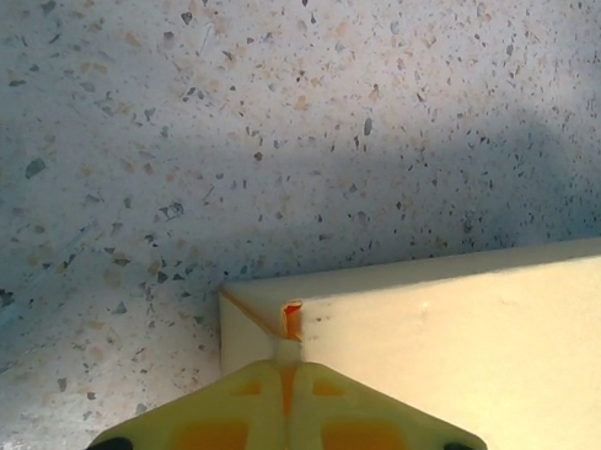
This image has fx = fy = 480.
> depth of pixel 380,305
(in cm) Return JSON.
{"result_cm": 10.2}
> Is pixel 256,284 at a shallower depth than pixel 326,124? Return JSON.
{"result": true}
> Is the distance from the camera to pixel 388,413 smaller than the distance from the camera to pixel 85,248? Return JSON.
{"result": true}
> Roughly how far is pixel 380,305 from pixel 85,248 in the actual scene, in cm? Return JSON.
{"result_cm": 6.5}
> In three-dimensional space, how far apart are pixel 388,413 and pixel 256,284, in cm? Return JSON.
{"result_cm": 5.5}
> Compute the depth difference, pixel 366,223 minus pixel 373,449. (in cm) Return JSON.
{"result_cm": 8.1}
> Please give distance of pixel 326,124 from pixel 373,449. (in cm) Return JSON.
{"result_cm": 9.2}
